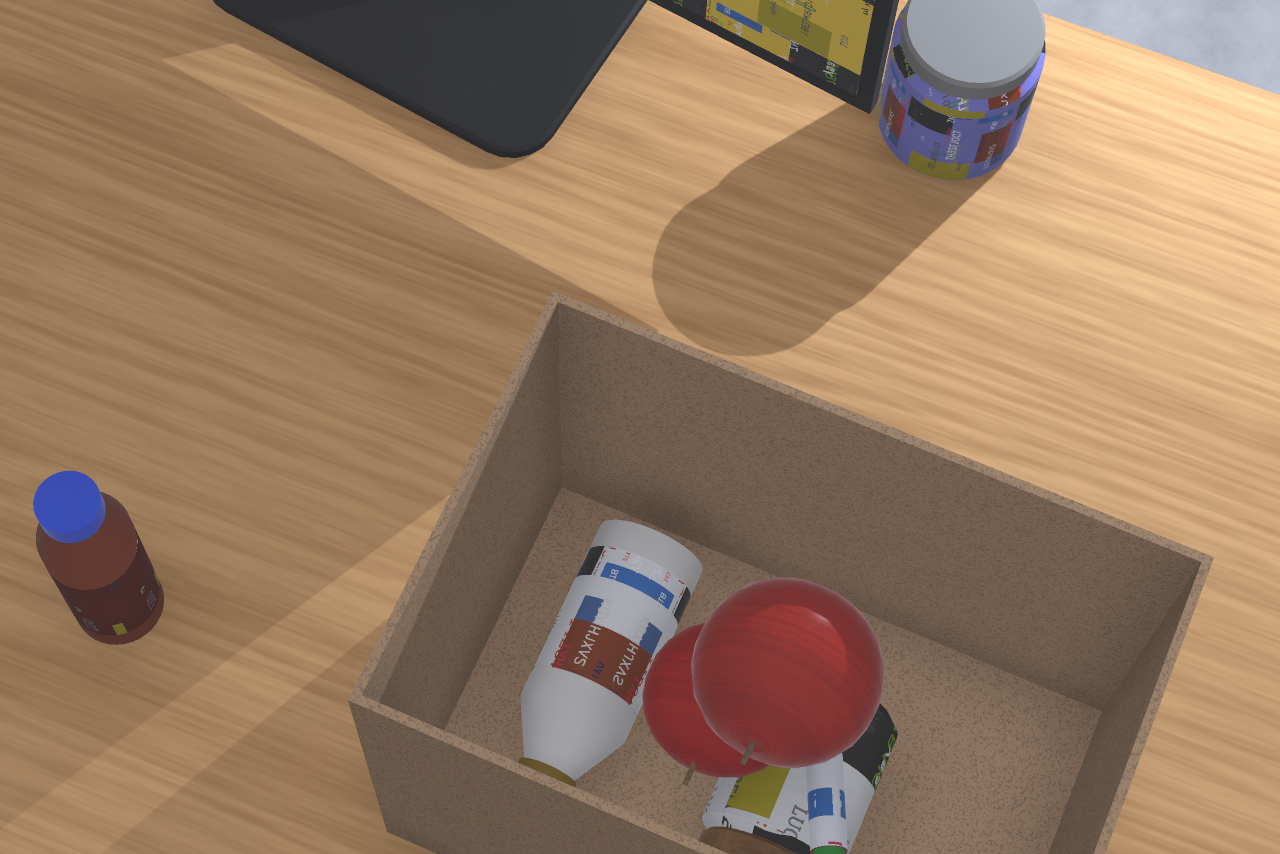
**Judging by depth only, is the bottle at (604, 648) nearer to the viewer than the surface at (1056, 1)? Reply YES or NO.**
YES.

**Camera-to-surface at (865, 121) range? Use feet. Roughly is fine.**
Close to 5 ft.

**Find the distance between the surface at (631, 383) and the camera. Use feet. Roughly is fine.**
Its depth is about 4 ft.

**which is nearer, the surface at (1046, 525) or the surface at (624, 13)**
The surface at (1046, 525) is closer.

**I need to know: is the surface at (1041, 33) over 7 ft from the camera? Reply YES or NO.**
NO.

**Find the depth of the jar at (960, 83). Use feet. Roughly is fine.**
About 4 ft from the camera.

**How far from the camera would you say the surface at (316, 582) is? Use feet. Roughly is fine.**
4 ft from the camera.

